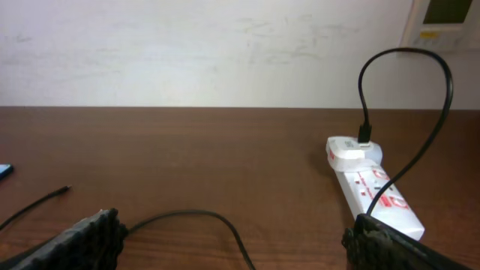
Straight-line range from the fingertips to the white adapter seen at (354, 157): 292mm.
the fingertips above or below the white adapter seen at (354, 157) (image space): Below.
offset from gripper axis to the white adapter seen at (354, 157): 161mm right, then 99mm down.
